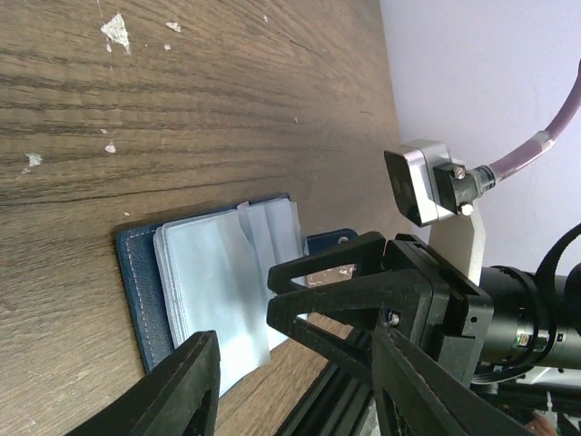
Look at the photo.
> From the camera's point of view, which is nearer: the spot at pixel [359, 399] or the spot at pixel [542, 322]?
The spot at pixel [542, 322].
> How much is the distance from the spot at pixel [542, 322] to the spot at pixel [511, 85] (cm)?
Approximately 59.9 centimetres.
> Compute the depth of the spot at pixel [69, 58] in camera coordinates. (Unit: cm)
Approximately 14.8 centimetres.
> How far is the spot at pixel [398, 277] from where the picture was taken (cm)?
Approximately 17.7 centimetres.
> Out of the spot at pixel [144, 364] and the spot at pixel [39, 388], which is closer in?
The spot at pixel [39, 388].
> How far does the spot at pixel [511, 85] lie from the point of view of this shot (cm)?
Approximately 63.8 centimetres.
> I'd like to know the distance between the spot at pixel [359, 399] and the spot at pixel [144, 364]. (Unit: cm)
Approximately 29.2 centimetres.
